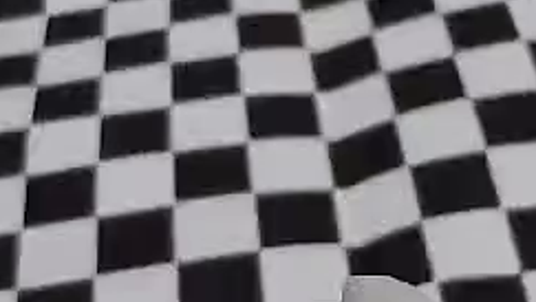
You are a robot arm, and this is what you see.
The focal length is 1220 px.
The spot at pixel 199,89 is 0.0 cm above the table.
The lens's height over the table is 20.9 cm.
